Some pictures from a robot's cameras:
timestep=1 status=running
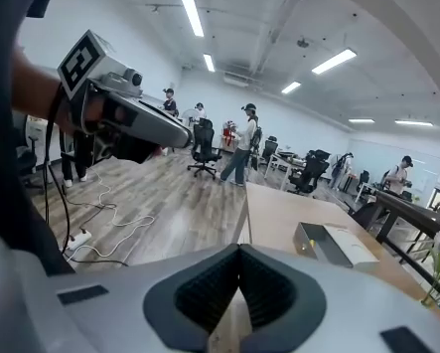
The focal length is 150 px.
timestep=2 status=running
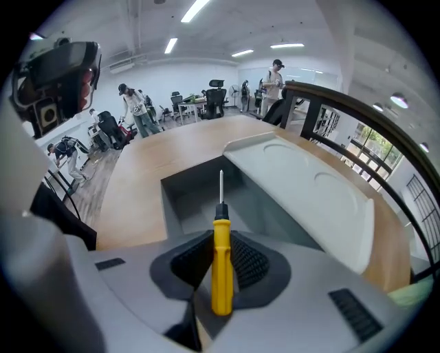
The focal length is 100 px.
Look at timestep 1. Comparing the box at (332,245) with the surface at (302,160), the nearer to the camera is the box at (332,245).
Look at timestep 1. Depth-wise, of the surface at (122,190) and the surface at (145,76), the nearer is the surface at (122,190).
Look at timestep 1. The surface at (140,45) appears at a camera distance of 8.7 ft.
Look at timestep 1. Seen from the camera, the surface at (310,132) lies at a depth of 16.7 ft.
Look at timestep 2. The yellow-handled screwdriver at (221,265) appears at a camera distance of 0.3 ft.
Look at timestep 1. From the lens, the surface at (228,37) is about 9.7 ft away.
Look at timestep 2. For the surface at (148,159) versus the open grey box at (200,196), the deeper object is the surface at (148,159).
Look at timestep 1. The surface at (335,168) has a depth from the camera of 15.5 ft.
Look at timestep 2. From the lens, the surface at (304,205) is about 0.3 ft away.
